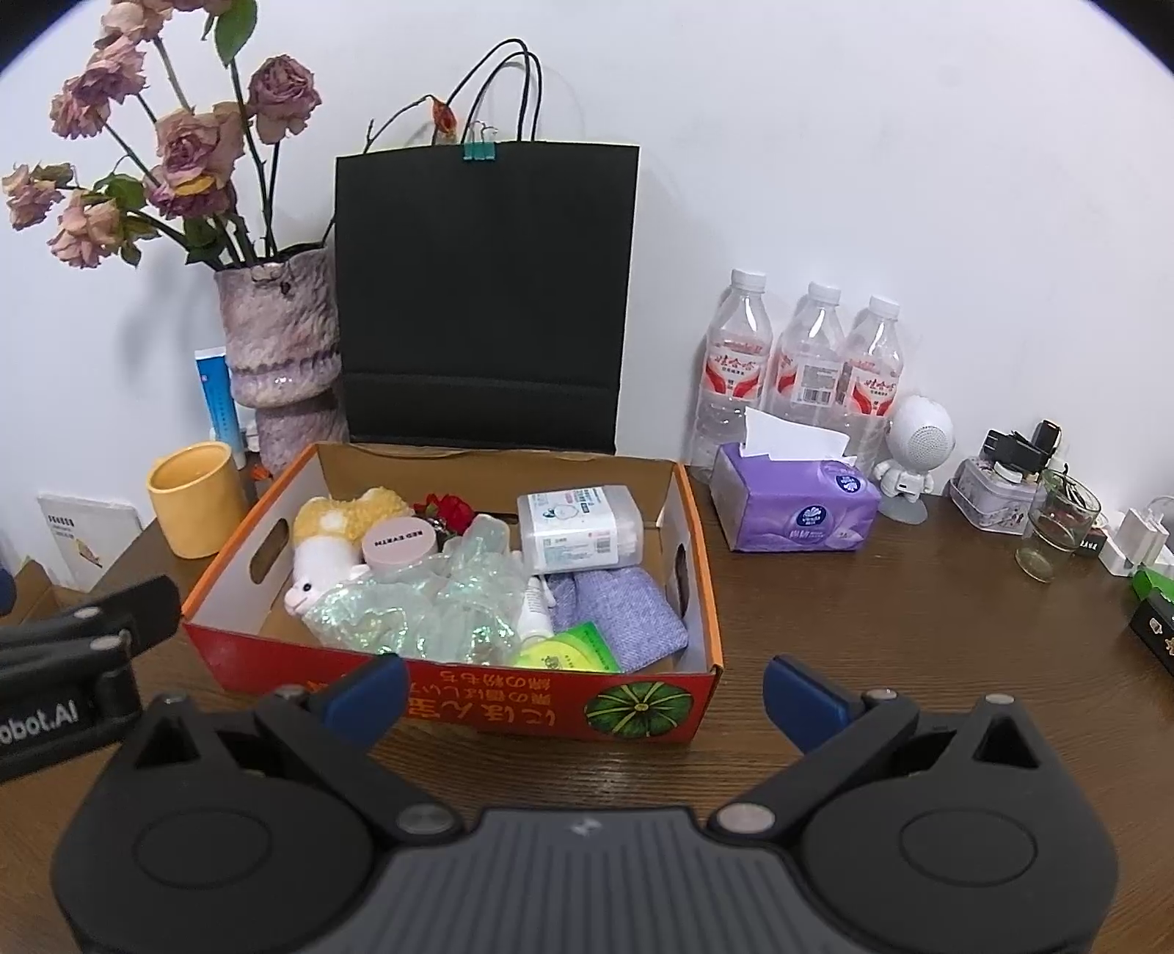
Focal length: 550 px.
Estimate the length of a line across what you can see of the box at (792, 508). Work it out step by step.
True span ≈ 8.1 cm
Opposite edges: (785, 551), (800, 461)
Apparent span = sqrt((800 - 785)^2 + (551 - 461)^2) = 91 px
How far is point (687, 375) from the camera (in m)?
0.553
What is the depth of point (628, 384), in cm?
56.5
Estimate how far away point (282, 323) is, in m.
0.427
